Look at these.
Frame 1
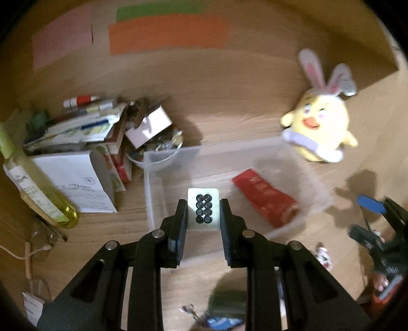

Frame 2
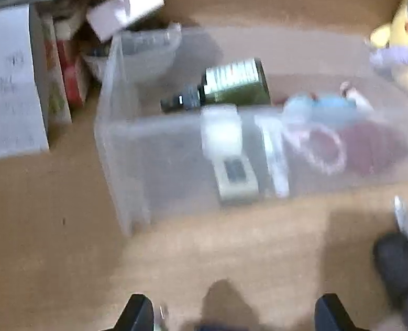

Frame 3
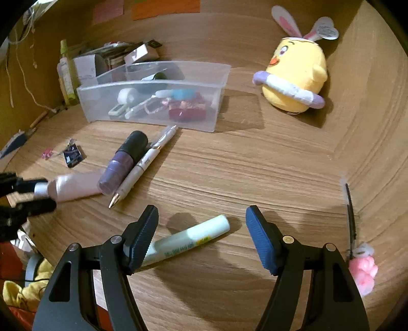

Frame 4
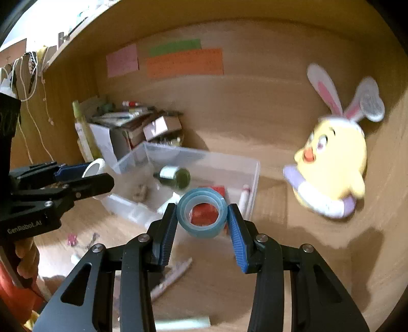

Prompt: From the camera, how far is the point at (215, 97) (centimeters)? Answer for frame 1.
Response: 30 cm

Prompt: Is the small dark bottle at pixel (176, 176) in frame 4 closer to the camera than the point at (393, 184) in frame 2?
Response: no

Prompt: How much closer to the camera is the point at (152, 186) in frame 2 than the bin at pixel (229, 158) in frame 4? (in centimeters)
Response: 10 cm

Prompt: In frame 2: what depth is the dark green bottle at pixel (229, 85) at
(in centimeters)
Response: 26 cm

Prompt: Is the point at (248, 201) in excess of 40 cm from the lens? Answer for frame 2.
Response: no

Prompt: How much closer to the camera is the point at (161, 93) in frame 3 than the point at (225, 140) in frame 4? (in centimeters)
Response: 20 cm

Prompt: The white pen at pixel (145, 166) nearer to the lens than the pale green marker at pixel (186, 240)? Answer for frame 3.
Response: no

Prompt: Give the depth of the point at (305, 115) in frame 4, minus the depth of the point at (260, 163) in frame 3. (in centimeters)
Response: 9 cm

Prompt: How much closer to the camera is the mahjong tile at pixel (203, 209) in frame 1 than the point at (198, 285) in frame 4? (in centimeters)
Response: 6 cm

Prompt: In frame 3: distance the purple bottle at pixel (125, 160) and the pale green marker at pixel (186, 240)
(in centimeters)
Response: 10 cm

